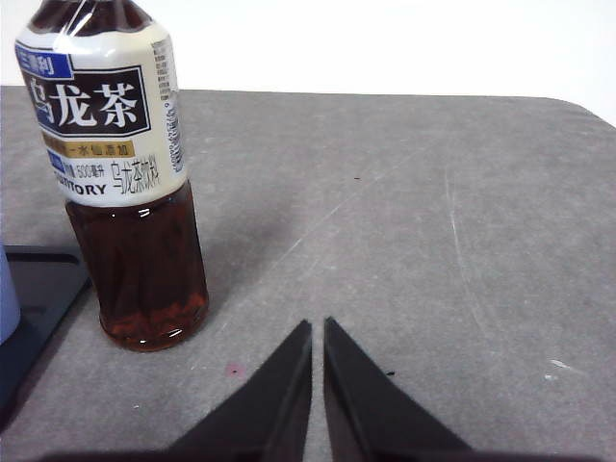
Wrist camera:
the point at x=228, y=78 depth (from camera): 66.5 centimetres
range to the point at x=82, y=23: 16.8 centimetres
depth order the point at x=415, y=94 vs the point at x=24, y=336 - farther: The point at x=415, y=94
Distance (the point at x=208, y=440, the point at x=210, y=397): 18.0 centimetres
distance from the point at x=24, y=336 to the point at x=554, y=122: 65.7 centimetres
3D dist the point at x=228, y=78 to the point at x=82, y=23: 52.2 centimetres
